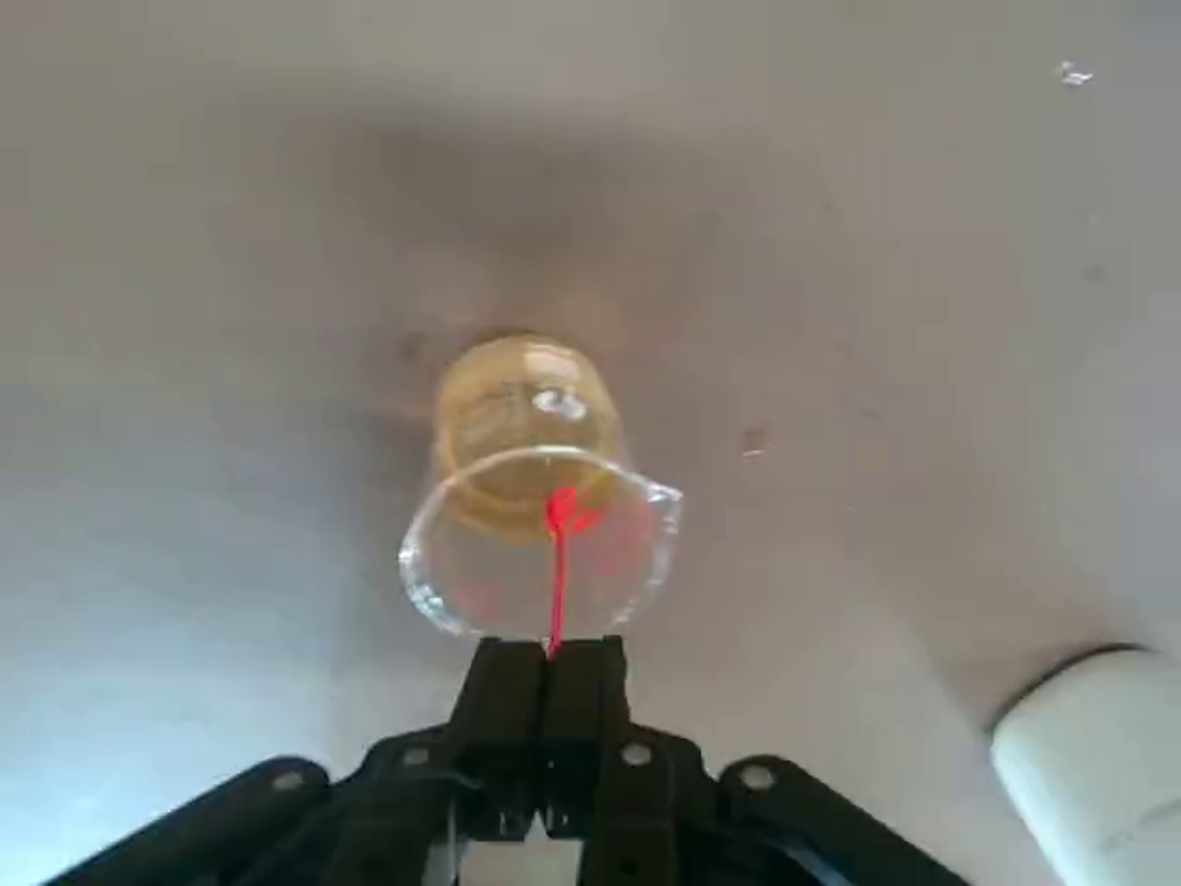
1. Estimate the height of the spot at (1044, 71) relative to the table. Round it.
0 cm
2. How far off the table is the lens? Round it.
26 cm
